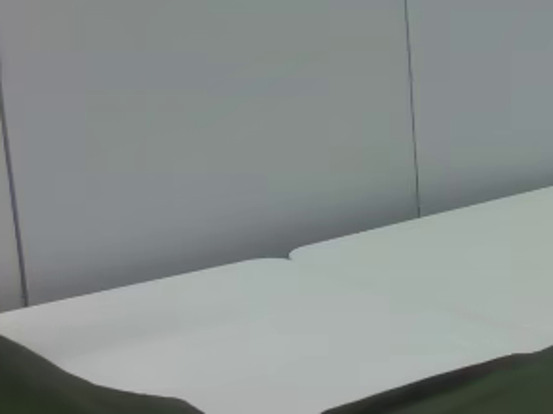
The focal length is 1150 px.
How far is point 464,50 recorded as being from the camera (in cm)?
112.6

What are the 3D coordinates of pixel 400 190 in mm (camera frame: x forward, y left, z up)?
(1113, -120, 15)

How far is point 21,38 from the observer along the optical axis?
35.88 inches

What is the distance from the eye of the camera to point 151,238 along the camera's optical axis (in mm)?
989

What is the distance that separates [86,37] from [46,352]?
0.282 meters

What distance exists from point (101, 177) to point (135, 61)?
0.100 m

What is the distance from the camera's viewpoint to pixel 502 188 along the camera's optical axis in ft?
3.853

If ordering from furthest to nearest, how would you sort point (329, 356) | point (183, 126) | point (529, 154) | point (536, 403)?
point (529, 154) → point (183, 126) → point (329, 356) → point (536, 403)

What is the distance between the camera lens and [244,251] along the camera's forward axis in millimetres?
1034

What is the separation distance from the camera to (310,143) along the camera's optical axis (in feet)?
3.461

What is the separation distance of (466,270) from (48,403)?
0.370 meters

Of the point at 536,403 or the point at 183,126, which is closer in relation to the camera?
the point at 536,403

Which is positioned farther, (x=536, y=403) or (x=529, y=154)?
(x=529, y=154)

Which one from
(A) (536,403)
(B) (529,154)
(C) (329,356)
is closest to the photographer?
(A) (536,403)

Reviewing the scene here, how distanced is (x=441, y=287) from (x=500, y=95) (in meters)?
0.372

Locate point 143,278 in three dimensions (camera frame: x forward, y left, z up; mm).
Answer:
(987, 112, -60)

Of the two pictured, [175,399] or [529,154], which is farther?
[529,154]

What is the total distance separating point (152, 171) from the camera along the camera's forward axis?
980 millimetres

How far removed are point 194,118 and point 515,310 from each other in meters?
0.352

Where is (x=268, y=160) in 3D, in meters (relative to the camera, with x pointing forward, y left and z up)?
(1.036, 0.007, 0.042)

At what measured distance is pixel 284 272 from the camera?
3.064ft

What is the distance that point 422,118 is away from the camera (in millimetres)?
1115

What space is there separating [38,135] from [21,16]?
0.095m
